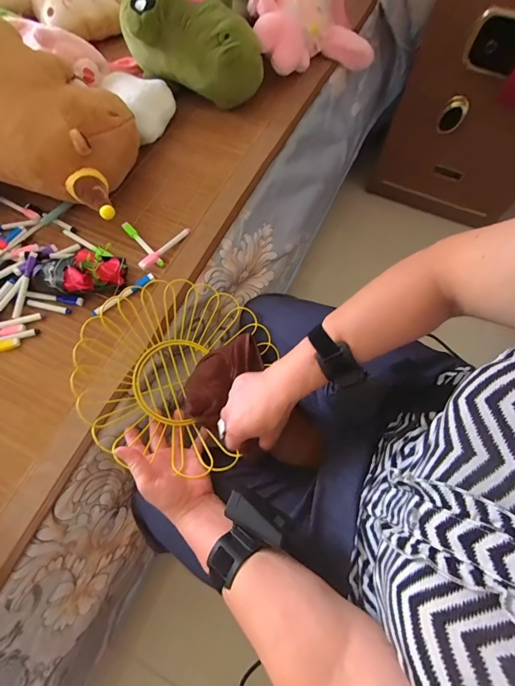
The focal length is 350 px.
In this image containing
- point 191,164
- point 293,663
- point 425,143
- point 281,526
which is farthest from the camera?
point 425,143

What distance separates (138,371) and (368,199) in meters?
1.10

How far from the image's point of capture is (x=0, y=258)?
559 mm

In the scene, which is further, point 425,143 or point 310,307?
point 425,143

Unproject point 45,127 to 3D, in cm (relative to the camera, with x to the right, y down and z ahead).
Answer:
(-31.9, -32.4, 52.3)

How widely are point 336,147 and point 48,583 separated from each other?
995 mm

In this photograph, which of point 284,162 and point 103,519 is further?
point 284,162

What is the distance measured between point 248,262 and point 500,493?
1.843 feet

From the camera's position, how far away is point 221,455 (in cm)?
48.0

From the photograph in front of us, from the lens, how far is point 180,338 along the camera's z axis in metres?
0.57

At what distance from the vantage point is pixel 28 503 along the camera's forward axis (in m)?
0.44

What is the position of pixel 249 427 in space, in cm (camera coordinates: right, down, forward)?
(-1.0, 10.1, 41.2)

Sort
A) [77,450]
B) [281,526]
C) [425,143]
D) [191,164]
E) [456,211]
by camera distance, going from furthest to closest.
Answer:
1. [456,211]
2. [425,143]
3. [191,164]
4. [77,450]
5. [281,526]

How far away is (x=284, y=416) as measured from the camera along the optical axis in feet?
1.30

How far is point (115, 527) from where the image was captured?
0.53 metres

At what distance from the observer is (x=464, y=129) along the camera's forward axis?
1.07 meters

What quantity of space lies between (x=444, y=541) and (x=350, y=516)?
0.621ft

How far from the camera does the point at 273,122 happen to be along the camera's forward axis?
0.72 meters

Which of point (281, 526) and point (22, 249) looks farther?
point (22, 249)

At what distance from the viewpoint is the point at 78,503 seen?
0.49 meters

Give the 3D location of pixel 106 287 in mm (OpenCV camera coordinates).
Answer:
(-239, -89, 551)

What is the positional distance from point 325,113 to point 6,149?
644mm

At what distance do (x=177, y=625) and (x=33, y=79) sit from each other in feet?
3.71
